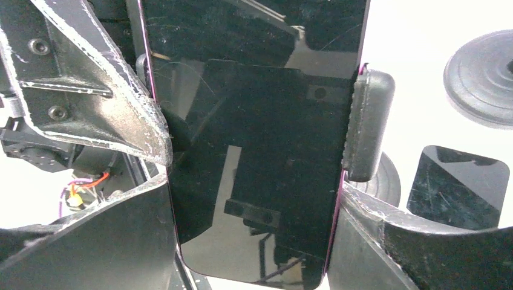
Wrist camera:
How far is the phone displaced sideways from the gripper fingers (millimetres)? 3 mm right.
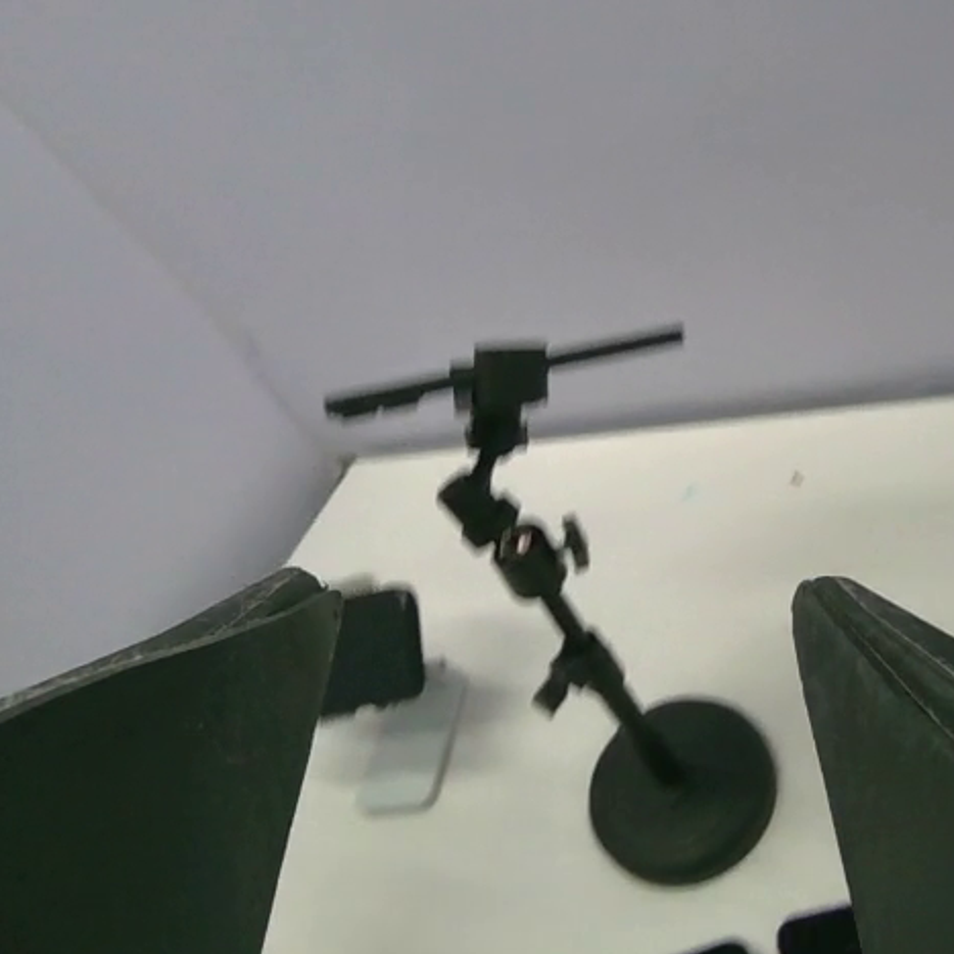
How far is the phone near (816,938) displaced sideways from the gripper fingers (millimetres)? 115 mm right.
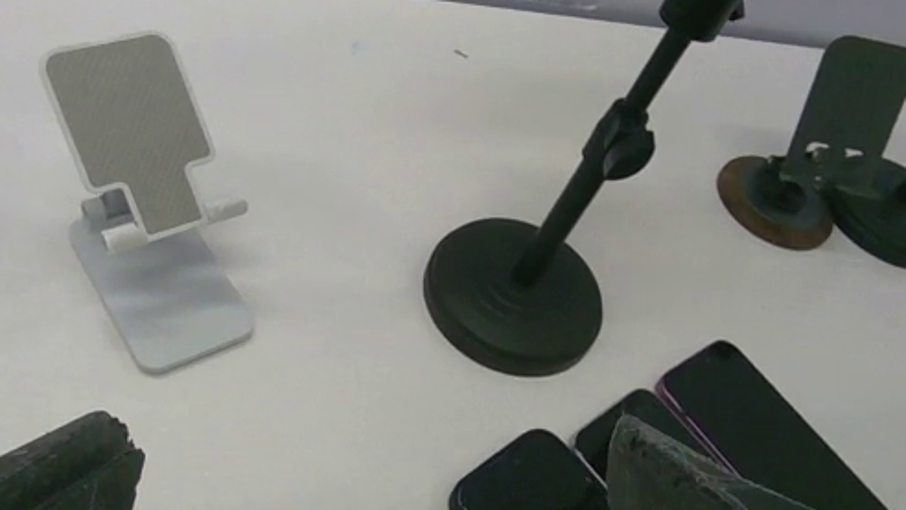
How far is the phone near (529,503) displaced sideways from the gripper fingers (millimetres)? 74 mm right.
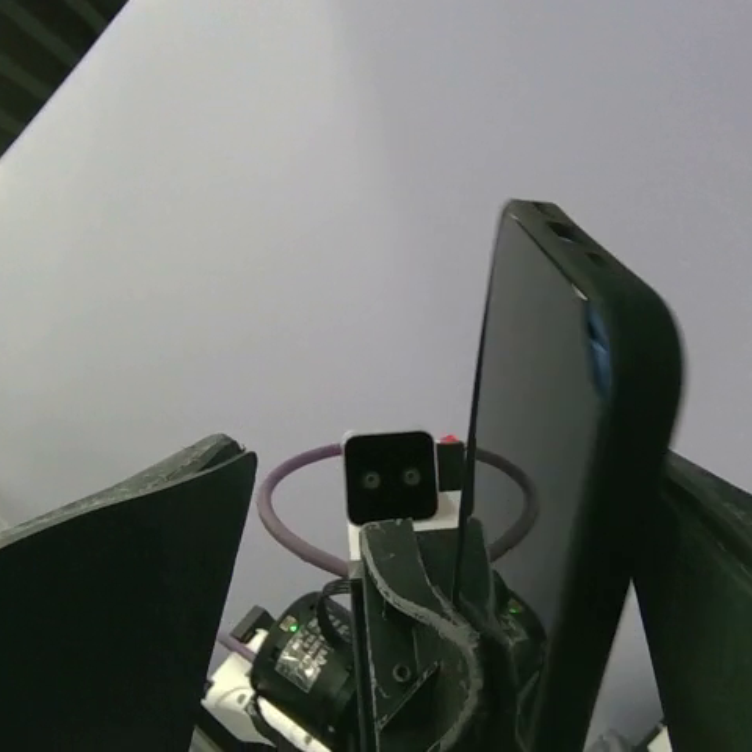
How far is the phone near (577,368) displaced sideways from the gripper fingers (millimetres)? 22 mm right.
